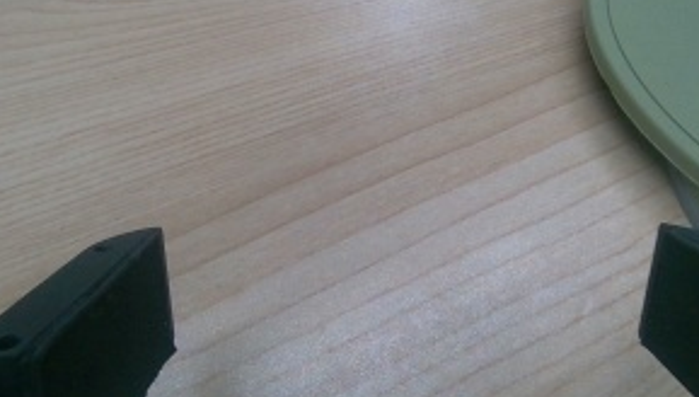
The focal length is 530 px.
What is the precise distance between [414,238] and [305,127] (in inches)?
1.82

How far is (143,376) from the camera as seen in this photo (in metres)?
0.081

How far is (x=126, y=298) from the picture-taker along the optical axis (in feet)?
0.250

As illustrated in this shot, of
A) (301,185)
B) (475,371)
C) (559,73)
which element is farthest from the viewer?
(559,73)

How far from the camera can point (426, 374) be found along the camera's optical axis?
0.382 ft

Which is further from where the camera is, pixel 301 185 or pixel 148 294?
pixel 301 185

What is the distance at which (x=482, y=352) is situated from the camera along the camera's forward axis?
4.70 inches

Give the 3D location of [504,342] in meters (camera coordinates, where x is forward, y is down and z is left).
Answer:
(0.121, 0.033, -0.036)

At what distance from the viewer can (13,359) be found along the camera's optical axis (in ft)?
0.184

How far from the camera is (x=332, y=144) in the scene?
5.89 inches

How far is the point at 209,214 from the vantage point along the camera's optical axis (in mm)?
137

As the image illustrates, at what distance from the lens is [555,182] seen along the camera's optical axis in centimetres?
14.4

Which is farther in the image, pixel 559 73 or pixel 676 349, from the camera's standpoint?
pixel 559 73

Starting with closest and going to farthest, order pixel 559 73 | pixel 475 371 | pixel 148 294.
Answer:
pixel 148 294, pixel 475 371, pixel 559 73

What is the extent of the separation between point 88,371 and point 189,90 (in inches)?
4.25

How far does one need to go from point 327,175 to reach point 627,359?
86mm

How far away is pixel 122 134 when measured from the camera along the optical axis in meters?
0.150

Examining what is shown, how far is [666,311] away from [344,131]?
93 mm

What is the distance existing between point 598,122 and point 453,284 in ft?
0.232

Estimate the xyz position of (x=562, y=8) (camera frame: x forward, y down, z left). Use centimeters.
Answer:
(18.2, -6.5, -7.3)

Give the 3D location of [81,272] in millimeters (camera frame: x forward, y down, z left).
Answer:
(74, 10, 38)
